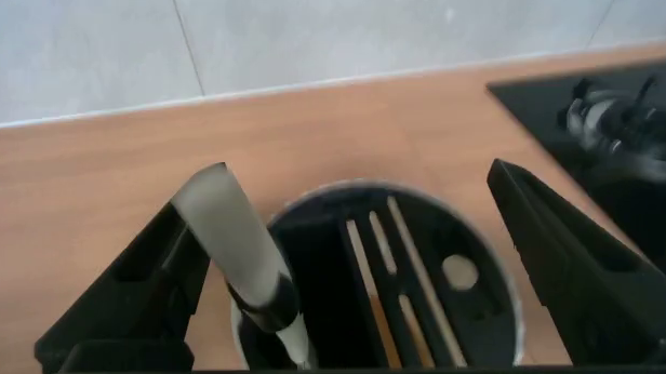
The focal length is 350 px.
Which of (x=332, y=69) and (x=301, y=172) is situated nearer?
(x=301, y=172)

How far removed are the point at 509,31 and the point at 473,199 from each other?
0.396 m

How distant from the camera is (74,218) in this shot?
418 mm

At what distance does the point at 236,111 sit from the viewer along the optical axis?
0.570 meters

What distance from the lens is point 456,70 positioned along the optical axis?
0.678 meters

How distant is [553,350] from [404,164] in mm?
271

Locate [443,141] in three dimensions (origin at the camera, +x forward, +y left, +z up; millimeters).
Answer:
(534, -167, 70)

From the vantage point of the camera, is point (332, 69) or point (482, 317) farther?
point (332, 69)

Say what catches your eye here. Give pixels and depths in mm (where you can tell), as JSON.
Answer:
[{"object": "holder", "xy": [498, 303], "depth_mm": 163}, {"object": "upright white-handled utensil", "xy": [234, 246]}]

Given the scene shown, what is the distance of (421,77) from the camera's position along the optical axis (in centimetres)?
65.6

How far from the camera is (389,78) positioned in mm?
651

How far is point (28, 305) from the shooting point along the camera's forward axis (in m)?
0.347

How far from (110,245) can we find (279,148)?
240 millimetres

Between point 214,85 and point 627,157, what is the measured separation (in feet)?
2.092

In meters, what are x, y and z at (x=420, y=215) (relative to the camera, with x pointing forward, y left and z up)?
(0.217, -0.053, -0.017)

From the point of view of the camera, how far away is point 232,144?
0.516 metres

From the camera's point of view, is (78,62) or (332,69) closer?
(78,62)

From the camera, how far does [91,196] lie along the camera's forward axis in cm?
44.1
